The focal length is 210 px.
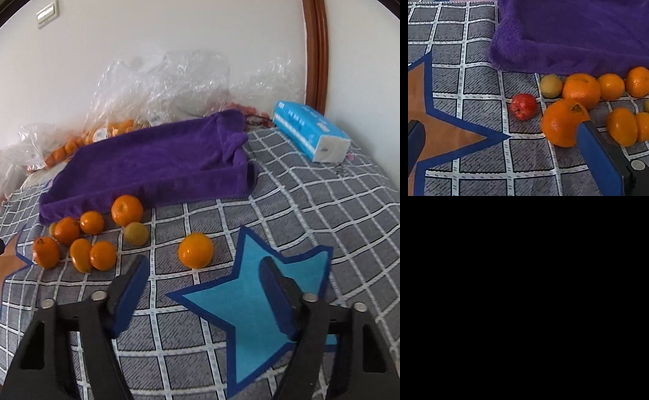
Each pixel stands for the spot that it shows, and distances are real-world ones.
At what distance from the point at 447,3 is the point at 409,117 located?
189mm

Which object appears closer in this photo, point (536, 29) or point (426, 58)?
point (426, 58)

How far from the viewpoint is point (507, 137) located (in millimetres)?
177

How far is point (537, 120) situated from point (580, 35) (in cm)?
15.8

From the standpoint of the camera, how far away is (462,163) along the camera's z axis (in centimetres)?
15.2

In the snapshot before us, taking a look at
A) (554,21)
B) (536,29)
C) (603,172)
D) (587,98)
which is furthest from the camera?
(554,21)

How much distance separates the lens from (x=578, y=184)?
164mm

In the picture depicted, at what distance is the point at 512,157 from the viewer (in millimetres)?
167

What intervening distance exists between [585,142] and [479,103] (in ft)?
0.372

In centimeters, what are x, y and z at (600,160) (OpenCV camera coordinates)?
(3.4, 3.0, 8.9)

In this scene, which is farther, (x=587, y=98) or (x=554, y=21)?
(x=554, y=21)

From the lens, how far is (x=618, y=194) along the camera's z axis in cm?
7.0

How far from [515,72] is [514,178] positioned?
0.115 meters

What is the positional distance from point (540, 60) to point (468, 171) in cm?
13.1

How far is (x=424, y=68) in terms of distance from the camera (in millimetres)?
193

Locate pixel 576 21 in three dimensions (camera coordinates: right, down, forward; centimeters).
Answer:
(7.9, -11.8, 30.3)

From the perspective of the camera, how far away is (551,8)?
307mm

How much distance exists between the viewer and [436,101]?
0.177m

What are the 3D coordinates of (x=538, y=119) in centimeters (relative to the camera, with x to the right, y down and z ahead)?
(0.9, 2.0, 19.5)

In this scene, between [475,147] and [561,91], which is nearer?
[475,147]

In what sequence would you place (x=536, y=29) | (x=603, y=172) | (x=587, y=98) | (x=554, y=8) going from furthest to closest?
(x=554, y=8)
(x=536, y=29)
(x=587, y=98)
(x=603, y=172)

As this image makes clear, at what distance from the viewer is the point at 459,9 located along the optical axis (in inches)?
10.26

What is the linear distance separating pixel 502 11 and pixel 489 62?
70 millimetres
